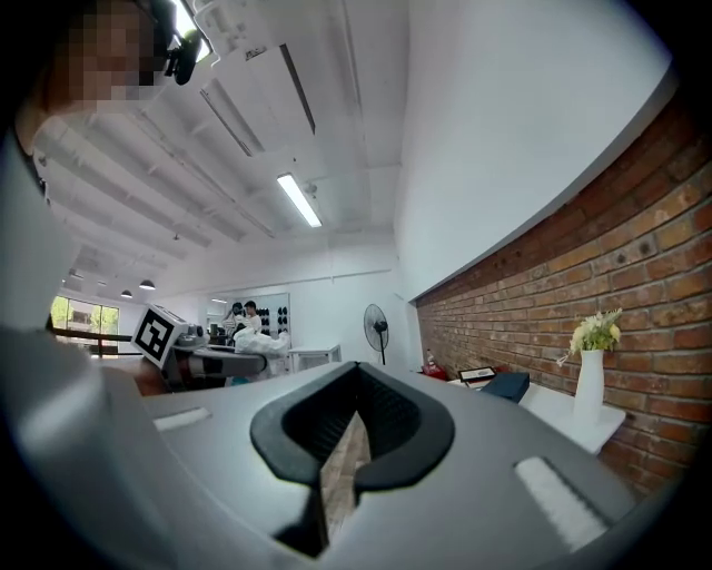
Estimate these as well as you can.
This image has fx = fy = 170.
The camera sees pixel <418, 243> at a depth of 191.8 centimetres.
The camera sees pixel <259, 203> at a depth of 272.1 centimetres.
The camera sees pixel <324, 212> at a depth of 312.0 centimetres.
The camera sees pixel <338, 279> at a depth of 356.1 centimetres.
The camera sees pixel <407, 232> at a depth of 237.5 centimetres.
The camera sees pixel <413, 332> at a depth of 308.7 centimetres.
